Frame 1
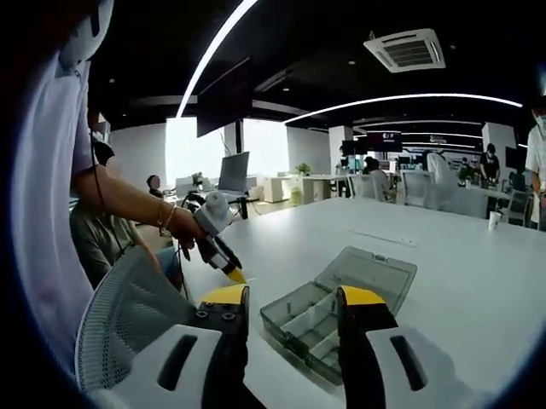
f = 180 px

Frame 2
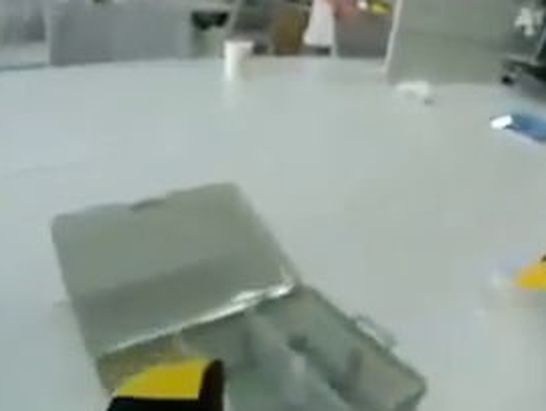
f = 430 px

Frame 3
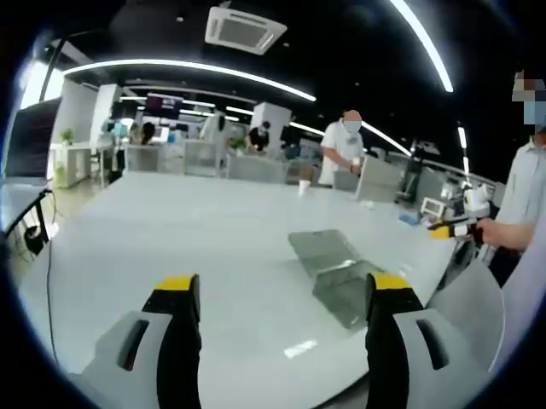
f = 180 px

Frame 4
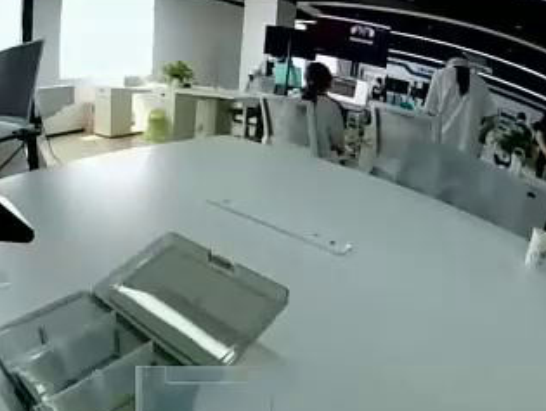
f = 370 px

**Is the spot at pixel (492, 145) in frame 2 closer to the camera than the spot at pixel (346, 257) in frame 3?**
no

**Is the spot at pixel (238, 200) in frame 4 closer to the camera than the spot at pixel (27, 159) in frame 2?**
no

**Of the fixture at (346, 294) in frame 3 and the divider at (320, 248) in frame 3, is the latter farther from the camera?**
yes

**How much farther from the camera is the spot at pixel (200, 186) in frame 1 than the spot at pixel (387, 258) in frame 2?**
230 centimeters

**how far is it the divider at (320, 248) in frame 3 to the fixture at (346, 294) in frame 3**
12 centimeters

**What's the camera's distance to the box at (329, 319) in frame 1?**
26 centimeters

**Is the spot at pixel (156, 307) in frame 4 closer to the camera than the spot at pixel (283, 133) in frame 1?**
yes

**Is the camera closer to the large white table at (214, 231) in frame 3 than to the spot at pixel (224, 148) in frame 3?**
yes

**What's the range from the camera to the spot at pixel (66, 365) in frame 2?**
27 centimeters

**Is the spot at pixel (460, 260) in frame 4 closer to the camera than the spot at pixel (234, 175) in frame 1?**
yes

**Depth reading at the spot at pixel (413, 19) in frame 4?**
528 centimeters

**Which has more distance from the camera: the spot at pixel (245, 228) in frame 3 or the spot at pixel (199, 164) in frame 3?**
the spot at pixel (199, 164) in frame 3

